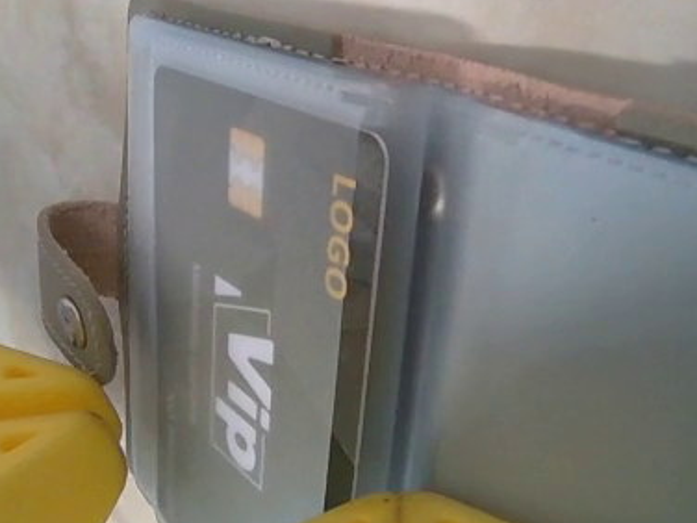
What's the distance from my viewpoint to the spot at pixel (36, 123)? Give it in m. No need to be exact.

The spot at pixel (36, 123) sits about 0.19 metres away.

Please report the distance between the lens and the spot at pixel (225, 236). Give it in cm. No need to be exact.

11 centimetres.

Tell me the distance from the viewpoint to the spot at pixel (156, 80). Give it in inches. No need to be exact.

The spot at pixel (156, 80) sits about 5 inches away.

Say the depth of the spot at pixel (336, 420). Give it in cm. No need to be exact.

10 centimetres from the camera.

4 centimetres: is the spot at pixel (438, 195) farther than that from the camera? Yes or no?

Yes.

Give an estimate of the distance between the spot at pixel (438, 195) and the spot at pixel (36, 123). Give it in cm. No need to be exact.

~14 centimetres

